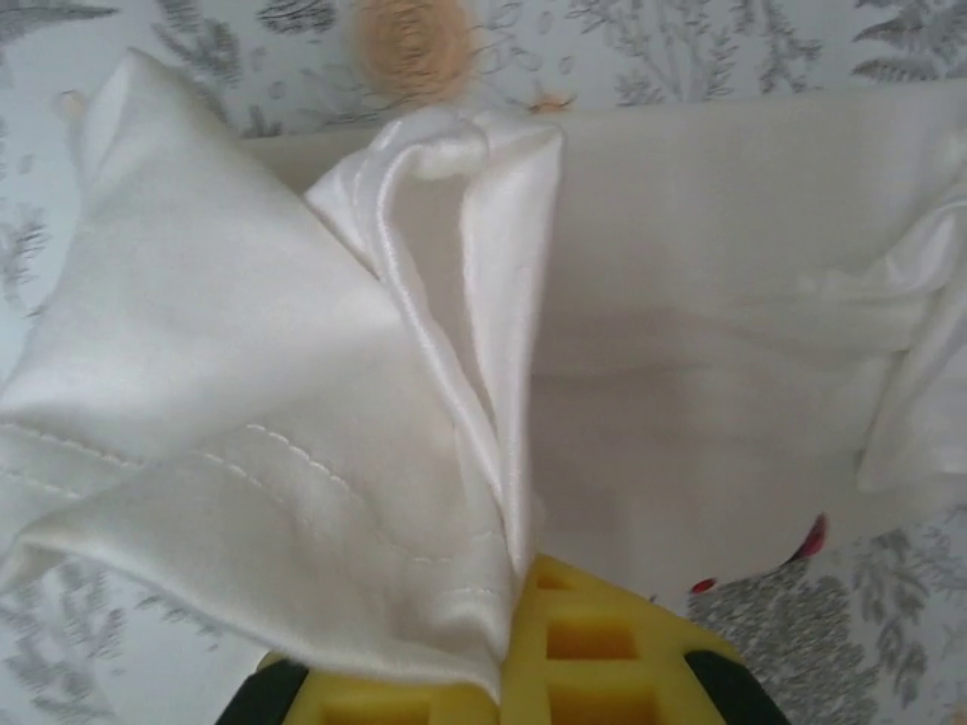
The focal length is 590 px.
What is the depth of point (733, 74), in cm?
22.2
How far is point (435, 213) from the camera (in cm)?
7.8
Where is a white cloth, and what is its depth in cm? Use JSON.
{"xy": [266, 399], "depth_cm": 8.5}
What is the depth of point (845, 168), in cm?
23.9
